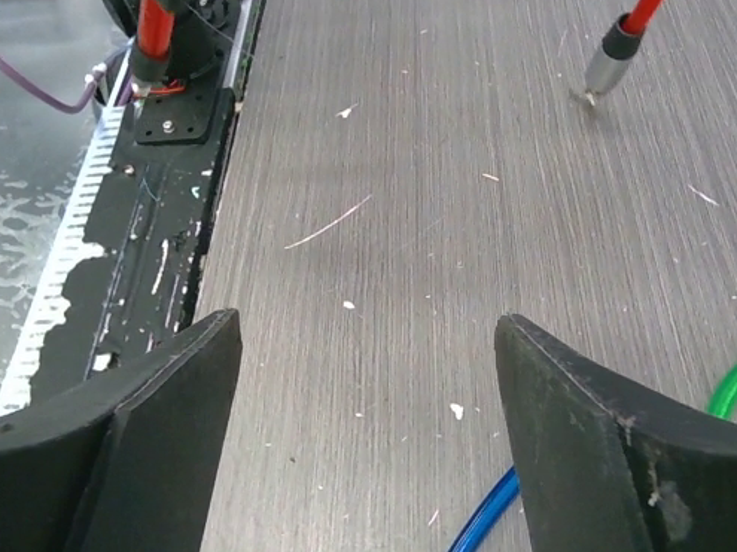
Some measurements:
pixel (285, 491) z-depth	14.3 in
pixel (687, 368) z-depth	14.3 in
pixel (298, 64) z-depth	21.9 in
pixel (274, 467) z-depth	14.6 in
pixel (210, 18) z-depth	23.0 in
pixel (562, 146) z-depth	18.1 in
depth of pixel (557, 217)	16.9 in
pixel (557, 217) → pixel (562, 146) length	2.7 in
